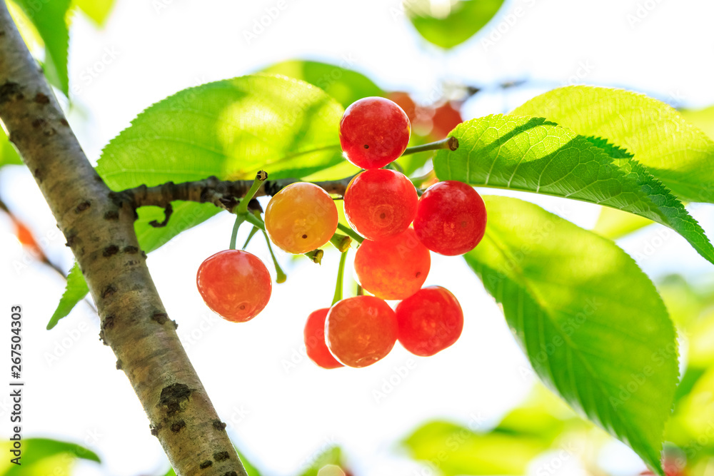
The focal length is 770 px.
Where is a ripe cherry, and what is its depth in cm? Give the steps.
Pixel: (450, 218)
Edge pixels: (447, 255), (454, 180)
Size in the image = √((454 - 447)² + (255 - 180)²) = 75 px
Physical size ≈ 1.8 cm
Distance from the camera = focal length × physical size / size in the image = 770 × 1.8 / 75 = 18.5 cm
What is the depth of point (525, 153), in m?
0.178
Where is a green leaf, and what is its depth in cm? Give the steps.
Pixel: (223, 141)
Edge pixels: (103, 178), (340, 107)
Size in the image = √((340 - 103)² + (178 - 107)²) = 247 px
Physical size ≈ 7.0 cm
Distance from the camera = focal length × physical size / size in the image = 770 × 7.0 / 247 = 21.8 cm
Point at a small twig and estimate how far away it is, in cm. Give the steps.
Pixel: (213, 191)
Edge pixels: (110, 195), (348, 183)
Size in the image = √((348 - 110)² + (195 - 183)²) = 238 px
Physical size ≈ 6.2 cm
Distance from the camera = focal length × physical size / size in the image = 770 × 6.2 / 238 = 20.1 cm
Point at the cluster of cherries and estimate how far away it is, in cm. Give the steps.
Pixel: (374, 257)
Edge pixels: (228, 320), (449, 180)
Size in the image = √((449 - 228)² + (320 - 180)²) = 262 px
Physical size ≈ 6.3 cm
Distance from the camera = focal length × physical size / size in the image = 770 × 6.3 / 262 = 18.5 cm
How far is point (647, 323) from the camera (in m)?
0.204
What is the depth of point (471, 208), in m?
0.182
